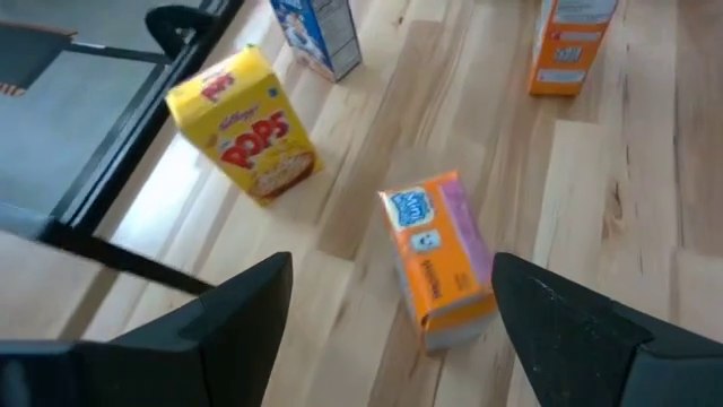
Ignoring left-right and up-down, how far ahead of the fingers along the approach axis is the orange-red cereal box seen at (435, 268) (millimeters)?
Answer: 47
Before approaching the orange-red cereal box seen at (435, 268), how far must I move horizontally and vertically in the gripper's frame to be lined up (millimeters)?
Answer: right by 21, down by 26
